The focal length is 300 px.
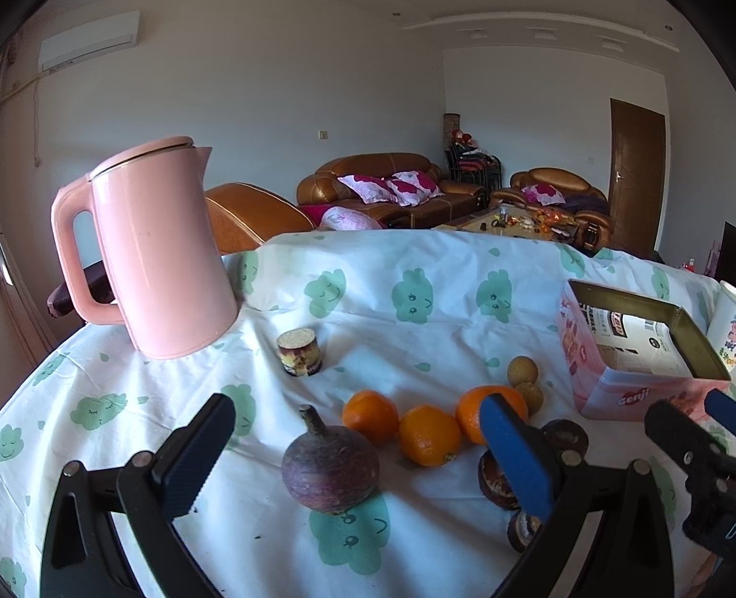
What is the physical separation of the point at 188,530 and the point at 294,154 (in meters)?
2.765

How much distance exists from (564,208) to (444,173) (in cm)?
187.4

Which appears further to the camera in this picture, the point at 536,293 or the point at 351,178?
the point at 351,178

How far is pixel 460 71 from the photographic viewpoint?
3406 millimetres

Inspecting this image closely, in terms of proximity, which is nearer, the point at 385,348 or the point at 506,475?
the point at 506,475

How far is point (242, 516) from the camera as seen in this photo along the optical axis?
0.396 ft

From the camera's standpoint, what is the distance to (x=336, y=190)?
2.369 meters

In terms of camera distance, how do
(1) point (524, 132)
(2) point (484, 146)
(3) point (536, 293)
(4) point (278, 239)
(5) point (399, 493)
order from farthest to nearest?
(2) point (484, 146) → (1) point (524, 132) → (4) point (278, 239) → (3) point (536, 293) → (5) point (399, 493)

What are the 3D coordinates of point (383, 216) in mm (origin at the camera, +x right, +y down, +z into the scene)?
(116, -592, 2050)

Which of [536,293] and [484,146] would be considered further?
[484,146]

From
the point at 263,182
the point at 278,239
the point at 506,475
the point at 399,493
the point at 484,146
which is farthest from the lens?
the point at 484,146

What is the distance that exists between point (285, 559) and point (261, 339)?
0.201m

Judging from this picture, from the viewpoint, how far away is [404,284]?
1.040 feet

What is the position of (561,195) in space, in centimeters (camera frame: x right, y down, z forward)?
(230.8, -125.7, 279.7)

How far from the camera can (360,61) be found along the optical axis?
249.8cm

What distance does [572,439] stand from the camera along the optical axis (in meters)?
0.133

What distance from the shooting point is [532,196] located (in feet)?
9.669

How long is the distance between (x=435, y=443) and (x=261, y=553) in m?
0.114

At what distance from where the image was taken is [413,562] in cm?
10.1

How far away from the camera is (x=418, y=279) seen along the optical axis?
317 millimetres

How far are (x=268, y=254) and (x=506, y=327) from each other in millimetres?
282

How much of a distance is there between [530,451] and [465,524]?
9.5 cm

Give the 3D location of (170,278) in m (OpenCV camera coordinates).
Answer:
(-0.187, -0.021, 0.233)
